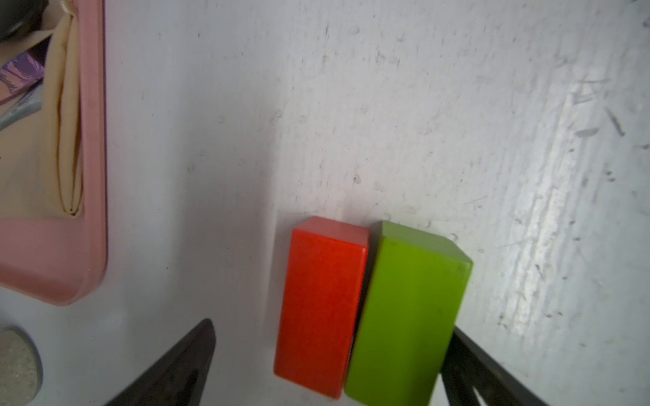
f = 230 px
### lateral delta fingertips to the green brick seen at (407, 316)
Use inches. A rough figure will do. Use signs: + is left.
-1

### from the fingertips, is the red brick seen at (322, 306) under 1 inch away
yes

